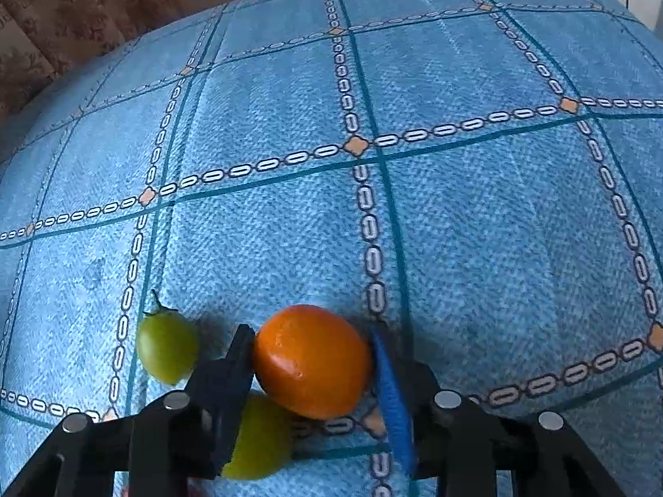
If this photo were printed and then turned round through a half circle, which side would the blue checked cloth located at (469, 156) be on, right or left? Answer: Left
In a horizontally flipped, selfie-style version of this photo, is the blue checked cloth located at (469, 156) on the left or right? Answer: Left
